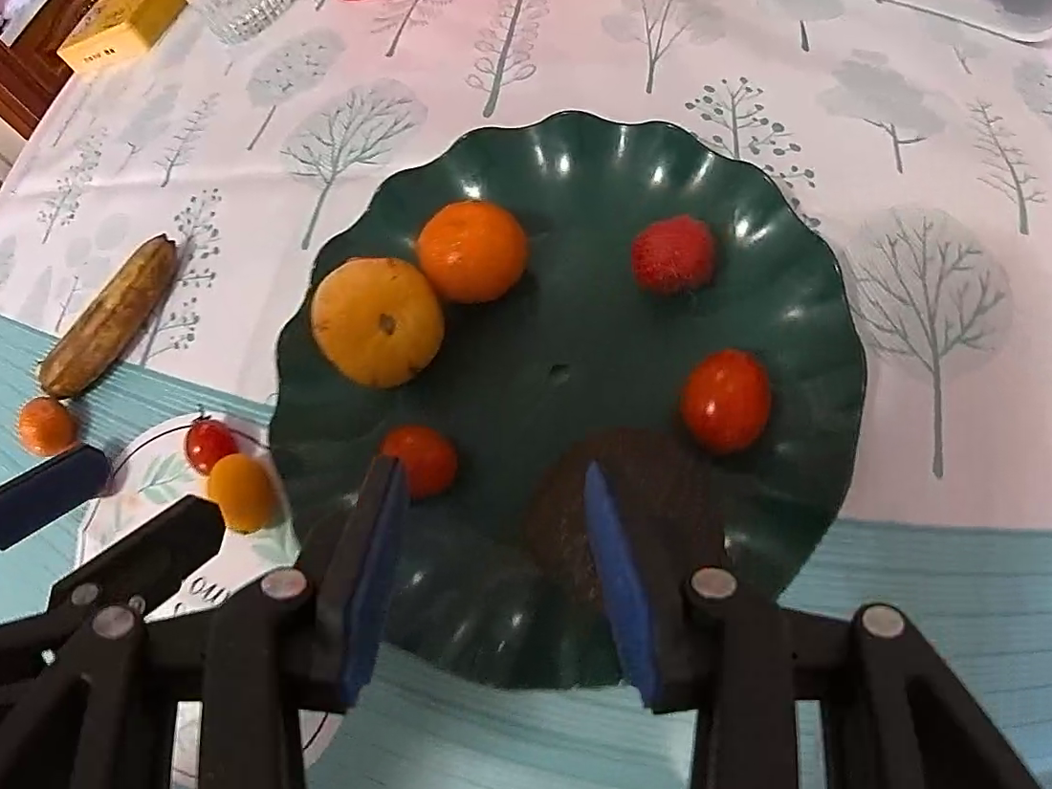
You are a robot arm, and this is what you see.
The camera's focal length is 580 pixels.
will need to grip the yellow fruit at (379, 323), how wide is it
A rough figure will do.
5 centimetres
Taking depth into account, what's the distance between the dark green scalloped plate at (576, 354) and the yellow fruit at (379, 323)? A rough figure will do.
8 centimetres
What's the depth of the small red tomato at (724, 402) in this frame? A rough figure will do.
19 centimetres
From the camera, how far is the yellow fruit at (379, 323)? A rough figure will do.
22 centimetres
